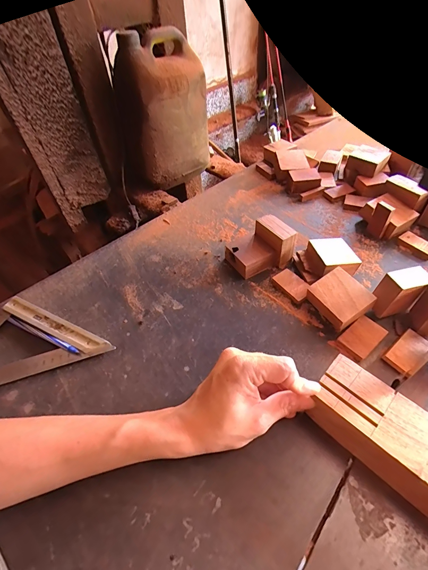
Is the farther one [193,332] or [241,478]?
[193,332]

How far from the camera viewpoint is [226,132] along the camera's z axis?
1.689 meters

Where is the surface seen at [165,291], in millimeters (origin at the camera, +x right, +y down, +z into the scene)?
(-73, 9, 445)

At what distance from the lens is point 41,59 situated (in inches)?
20.96

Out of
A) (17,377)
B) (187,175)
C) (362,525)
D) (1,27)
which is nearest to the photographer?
(362,525)

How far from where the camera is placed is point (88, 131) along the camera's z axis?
631mm

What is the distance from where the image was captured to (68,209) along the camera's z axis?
682 mm

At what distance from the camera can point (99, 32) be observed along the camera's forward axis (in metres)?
0.573

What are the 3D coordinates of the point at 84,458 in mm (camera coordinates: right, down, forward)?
(-112, 151, 258)

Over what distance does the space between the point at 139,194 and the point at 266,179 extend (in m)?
0.300

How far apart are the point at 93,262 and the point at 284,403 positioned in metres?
0.370

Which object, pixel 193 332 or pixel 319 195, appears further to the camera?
pixel 319 195

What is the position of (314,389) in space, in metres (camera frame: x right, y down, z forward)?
(0.093, 0.096, 0.275)

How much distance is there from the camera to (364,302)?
0.367 m

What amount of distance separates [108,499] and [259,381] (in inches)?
7.12

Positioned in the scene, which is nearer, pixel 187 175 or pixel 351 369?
pixel 351 369

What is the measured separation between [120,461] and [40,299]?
28.1cm

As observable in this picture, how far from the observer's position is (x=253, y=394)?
0.271 metres

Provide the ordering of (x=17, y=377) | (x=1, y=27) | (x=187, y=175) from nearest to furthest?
1. (x=17, y=377)
2. (x=1, y=27)
3. (x=187, y=175)

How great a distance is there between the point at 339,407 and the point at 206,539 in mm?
162

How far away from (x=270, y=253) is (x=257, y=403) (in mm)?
231

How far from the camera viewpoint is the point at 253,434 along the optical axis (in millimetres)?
265

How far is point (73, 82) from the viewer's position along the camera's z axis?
0.578 meters
